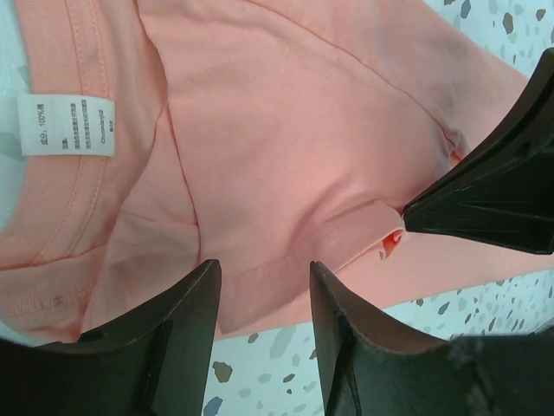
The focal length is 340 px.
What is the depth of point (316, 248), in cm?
21.0
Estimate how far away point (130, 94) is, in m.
0.157
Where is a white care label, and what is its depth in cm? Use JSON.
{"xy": [58, 125], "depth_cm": 13.9}
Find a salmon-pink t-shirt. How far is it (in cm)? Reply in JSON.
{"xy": [283, 125], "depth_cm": 19.8}
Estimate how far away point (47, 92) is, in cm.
14.1
